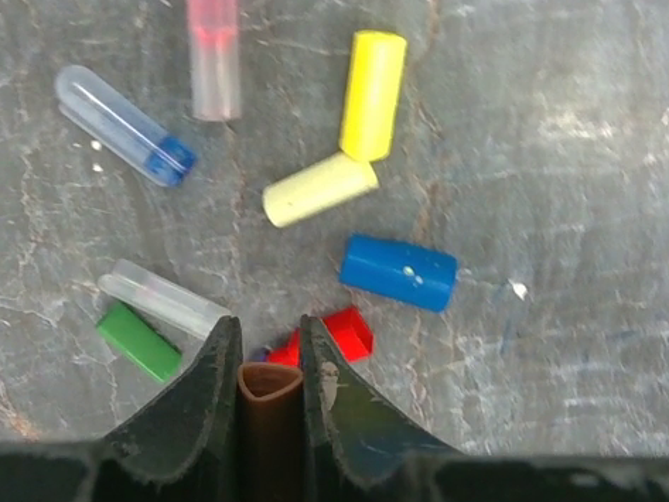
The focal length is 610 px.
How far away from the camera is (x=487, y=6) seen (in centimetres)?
14.9

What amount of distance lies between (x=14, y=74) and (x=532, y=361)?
178 millimetres

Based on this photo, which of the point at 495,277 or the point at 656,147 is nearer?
the point at 656,147

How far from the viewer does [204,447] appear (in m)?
0.073

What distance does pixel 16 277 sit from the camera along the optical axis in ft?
0.673

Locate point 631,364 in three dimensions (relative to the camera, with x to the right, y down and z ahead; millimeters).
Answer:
(89, 34, 191)

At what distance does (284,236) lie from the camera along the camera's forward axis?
0.607 ft

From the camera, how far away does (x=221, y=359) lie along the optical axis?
0.109 metres

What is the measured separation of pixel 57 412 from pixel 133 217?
0.326 ft

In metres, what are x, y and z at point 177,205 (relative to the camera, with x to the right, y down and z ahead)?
(-0.048, -0.014, 0.184)

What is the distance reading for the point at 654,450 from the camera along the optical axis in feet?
0.674

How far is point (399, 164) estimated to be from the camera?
0.170m

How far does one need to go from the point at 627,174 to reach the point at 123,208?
0.143 meters

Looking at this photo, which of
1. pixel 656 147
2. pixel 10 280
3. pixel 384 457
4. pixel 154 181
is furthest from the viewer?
pixel 10 280

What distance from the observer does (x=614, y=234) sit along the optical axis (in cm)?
17.3

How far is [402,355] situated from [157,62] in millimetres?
116

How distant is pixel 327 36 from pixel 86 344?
0.138m

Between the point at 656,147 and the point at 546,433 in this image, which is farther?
the point at 546,433

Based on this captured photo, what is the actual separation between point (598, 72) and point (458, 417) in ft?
0.380

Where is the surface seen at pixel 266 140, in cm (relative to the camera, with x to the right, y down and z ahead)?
(-1.9, -3.1, 17.1)

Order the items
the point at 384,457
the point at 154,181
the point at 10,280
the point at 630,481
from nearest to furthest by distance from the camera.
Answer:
1. the point at 630,481
2. the point at 384,457
3. the point at 154,181
4. the point at 10,280

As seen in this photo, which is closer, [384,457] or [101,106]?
[384,457]

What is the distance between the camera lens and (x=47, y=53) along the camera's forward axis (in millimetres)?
166
